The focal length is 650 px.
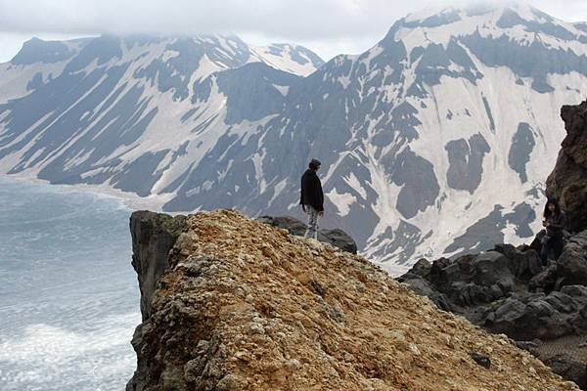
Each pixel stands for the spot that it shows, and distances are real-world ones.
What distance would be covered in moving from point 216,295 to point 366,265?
10238 millimetres

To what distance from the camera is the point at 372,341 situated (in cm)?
1442

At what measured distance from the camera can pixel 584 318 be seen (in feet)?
92.4

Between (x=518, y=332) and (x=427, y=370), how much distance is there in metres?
14.9

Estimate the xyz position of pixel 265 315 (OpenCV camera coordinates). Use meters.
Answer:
(-0.54, 2.32, 12.52)

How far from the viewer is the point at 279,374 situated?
10812mm

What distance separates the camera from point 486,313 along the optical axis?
3062 centimetres

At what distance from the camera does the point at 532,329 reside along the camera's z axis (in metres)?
27.8

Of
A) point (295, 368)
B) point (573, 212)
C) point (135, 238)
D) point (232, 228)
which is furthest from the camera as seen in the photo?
point (573, 212)

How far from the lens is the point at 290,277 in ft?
50.8

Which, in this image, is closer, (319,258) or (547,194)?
(319,258)

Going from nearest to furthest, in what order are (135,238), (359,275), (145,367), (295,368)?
(295,368), (145,367), (359,275), (135,238)

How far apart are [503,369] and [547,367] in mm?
3510

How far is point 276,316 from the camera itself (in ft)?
41.3

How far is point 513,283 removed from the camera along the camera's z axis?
1416 inches

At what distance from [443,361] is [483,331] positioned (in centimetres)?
695

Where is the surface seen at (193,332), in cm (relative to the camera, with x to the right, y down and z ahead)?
(-189, 259, 1221)

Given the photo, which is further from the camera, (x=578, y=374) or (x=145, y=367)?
(x=578, y=374)

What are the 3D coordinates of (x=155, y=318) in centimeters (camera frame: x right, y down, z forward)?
(-281, 249, 1313)

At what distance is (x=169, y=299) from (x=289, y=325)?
250 cm

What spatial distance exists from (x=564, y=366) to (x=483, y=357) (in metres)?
5.76

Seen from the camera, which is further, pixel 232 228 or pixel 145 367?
pixel 232 228

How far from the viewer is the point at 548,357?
2281 cm
